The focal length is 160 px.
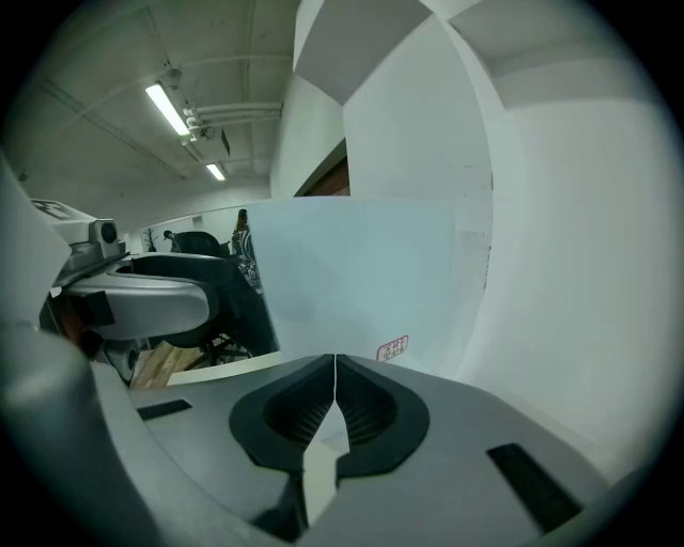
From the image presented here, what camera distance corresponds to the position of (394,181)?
0.310 metres

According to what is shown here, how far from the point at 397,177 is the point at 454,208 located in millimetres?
150

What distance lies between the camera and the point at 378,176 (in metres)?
0.352

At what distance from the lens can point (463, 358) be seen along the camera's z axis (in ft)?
0.771

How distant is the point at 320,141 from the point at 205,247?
834 mm

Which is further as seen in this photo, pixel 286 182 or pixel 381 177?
pixel 286 182

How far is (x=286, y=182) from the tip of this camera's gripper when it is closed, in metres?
2.147

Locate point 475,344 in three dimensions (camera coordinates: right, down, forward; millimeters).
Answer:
(232, 120, 217)

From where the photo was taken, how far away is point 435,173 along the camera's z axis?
222mm

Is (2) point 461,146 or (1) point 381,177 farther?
(1) point 381,177

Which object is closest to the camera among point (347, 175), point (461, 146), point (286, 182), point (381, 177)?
point (461, 146)

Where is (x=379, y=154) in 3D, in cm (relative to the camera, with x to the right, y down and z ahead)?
(9.6, -28.8, 32.8)

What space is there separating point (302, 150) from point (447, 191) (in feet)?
4.029

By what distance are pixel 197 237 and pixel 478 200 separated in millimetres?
1026

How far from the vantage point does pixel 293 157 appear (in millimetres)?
1323

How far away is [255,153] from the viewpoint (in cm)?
309.9

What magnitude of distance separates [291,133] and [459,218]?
1.819 m

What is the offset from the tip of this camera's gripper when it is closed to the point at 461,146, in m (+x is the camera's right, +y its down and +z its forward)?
(0.186, -0.242, 0.061)

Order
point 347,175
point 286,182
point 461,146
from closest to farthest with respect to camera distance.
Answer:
point 461,146 < point 347,175 < point 286,182

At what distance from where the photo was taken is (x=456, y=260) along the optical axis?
8.82 inches

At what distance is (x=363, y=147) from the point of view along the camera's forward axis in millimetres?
374

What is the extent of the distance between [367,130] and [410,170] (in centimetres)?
20.7

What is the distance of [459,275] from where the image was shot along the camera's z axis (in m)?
0.225

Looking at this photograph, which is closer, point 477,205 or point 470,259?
point 477,205

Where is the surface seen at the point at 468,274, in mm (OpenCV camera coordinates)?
(197, -1, 209)

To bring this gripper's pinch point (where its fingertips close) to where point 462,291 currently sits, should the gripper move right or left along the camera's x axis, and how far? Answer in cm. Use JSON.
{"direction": "right", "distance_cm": 20.4}
